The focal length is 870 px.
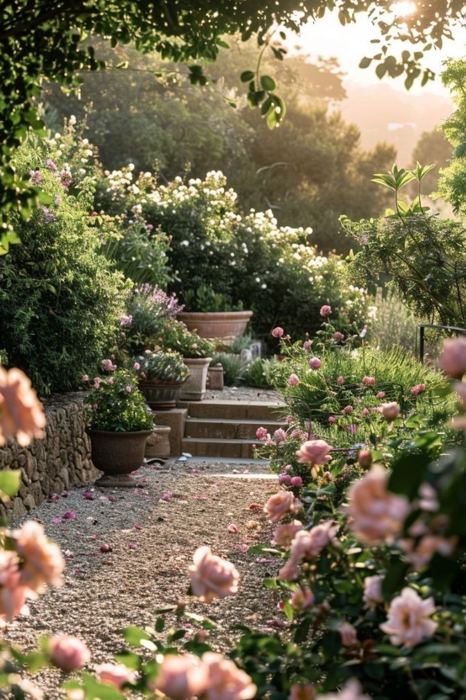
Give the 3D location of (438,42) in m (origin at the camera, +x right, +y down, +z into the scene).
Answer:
(0.72, -1.08, 3.04)

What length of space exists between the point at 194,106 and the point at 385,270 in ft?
60.6

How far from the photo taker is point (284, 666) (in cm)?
251

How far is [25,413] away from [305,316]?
1182cm

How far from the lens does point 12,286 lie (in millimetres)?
6235

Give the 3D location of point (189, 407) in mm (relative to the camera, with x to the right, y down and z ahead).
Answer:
(-461, 599, 9099)

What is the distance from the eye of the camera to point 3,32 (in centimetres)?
279

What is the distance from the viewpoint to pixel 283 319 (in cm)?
1332

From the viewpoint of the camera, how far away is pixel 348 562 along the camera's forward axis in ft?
7.13

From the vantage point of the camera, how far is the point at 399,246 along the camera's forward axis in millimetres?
7210

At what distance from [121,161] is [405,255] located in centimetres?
1747

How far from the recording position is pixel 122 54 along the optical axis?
2261 cm

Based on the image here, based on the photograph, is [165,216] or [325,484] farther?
[165,216]

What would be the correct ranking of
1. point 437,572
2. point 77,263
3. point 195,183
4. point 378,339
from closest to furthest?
point 437,572
point 77,263
point 378,339
point 195,183

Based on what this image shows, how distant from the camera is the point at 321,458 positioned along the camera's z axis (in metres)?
2.51

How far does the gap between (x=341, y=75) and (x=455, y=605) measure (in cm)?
3943

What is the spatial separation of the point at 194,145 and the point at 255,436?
54.6 ft

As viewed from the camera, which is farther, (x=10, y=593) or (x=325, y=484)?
(x=325, y=484)

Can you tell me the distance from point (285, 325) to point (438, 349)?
12.3 ft

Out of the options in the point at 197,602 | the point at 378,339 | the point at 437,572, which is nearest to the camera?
the point at 437,572

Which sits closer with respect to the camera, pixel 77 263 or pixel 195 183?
pixel 77 263

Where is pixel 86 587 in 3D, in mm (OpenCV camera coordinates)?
(-732, 1189, 4344)

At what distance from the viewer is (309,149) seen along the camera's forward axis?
25.8m
